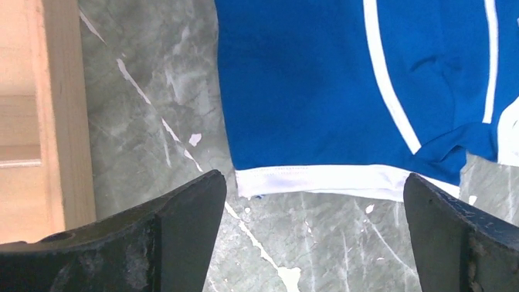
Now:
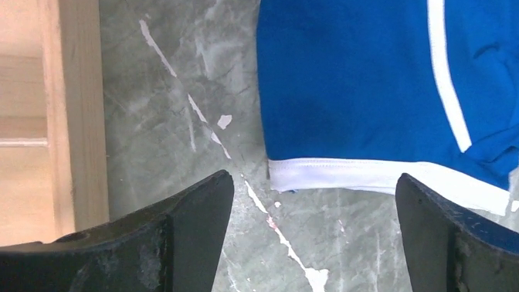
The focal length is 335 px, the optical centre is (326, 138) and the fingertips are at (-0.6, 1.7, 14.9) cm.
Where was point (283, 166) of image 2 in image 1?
[250, 174]
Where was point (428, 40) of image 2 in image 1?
[369, 59]
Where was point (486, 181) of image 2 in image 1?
[438, 178]
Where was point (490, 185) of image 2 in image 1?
[442, 182]
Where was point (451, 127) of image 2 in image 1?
[400, 132]
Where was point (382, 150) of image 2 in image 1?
[337, 156]
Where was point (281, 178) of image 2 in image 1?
[249, 186]
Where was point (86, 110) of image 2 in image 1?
[73, 135]
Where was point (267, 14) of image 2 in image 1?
[225, 46]
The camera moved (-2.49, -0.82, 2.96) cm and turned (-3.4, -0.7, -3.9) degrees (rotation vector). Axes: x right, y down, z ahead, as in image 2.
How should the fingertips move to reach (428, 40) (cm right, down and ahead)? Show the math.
In image 1: (369, 59)
Lens distortion: small
With the camera's turn undone = (369, 59) rotated by (3.4, 0.7, 3.9) degrees = (380, 41)
Disparity in x = 380 - 428 = -48 px
Pixels from centre = 380 - 326 = 54 px
Depth = (focal length * move right - pixels from centre * move ahead) / disparity = (335 * (-2.49) - 54 * 2.96) / (-48) = (-834.15 - 159.84) / (-48) = -993.99 / (-48) = 20.7 cm
Right of the camera = (x - centre x) * depth / focal length = (428 - 326) * 20.7 / 335 = 6.3 cm
Down from the camera = (y - centre y) * depth / focal length = (40 - 138) * 20.7 / 335 = -6.1 cm
From the fingertips = (right, down, depth) - fingertips = (6.3, -6.1, 20.7) - (-0.6, 1.7, 14.9) = (6.9, -7.8, 5.8) cm
Would closing now pinch that exact spot? no
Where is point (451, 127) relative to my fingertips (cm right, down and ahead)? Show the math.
In image 1: (400, 132)
Lens distortion: small
With the camera's turn undone = (400, 132) rotated by (3.4, 0.7, 3.9) degrees = (405, 117)
Disparity in x = 405 - 451 = -46 px
Pixels from centre = 405 - 326 = 79 px
Depth = (focal length * move right - pixels from centre * move ahead) / disparity = (335 * (-2.49) - 79 * 2.96) / (-46) = (-834.15 - 233.84) / (-46) = -1067.99 / (-46) = 23.2 cm
Right of the camera = (x - centre x) * depth / focal length = (451 - 326) * 23.2 / 335 = 8.7 cm
Down from the camera = (y - centre y) * depth / focal length = (127 - 138) * 23.2 / 335 = -0.8 cm
From the fingertips = (right, down, depth) - fingertips = (8.7, -0.8, 23.2) - (-0.6, 1.7, 14.9) = (9.3, -2.5, 8.3) cm
Would closing now pinch that exact spot? no
